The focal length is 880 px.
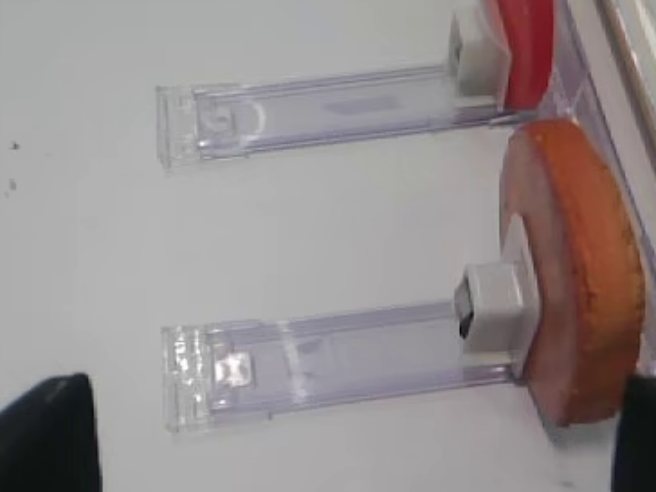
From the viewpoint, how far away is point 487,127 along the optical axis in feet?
1.23

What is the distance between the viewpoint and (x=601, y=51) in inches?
15.22

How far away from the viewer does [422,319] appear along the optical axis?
1.092 ft

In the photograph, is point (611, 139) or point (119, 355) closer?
point (119, 355)

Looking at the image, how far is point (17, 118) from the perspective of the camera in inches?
15.27

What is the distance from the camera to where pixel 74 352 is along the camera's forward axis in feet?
1.10

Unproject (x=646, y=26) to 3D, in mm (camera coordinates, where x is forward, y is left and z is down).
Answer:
(394, -144, -100)

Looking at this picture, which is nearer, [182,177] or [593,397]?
[593,397]

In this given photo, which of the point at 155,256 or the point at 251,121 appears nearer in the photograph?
the point at 155,256

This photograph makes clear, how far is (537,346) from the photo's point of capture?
283mm

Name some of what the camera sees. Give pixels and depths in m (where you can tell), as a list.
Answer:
- red tomato slice [521, 2]: 0.321 m
- clear rack [330, 355]

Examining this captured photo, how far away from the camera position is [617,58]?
0.38 m

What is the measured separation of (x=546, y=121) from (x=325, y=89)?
5.50 inches

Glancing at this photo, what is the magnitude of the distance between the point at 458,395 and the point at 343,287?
2.37 inches

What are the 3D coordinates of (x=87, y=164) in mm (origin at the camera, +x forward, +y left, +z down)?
(374, 101, -34)

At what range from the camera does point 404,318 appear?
33.4 centimetres

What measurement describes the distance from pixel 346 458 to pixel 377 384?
0.03 m

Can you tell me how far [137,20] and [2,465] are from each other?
34.7 cm
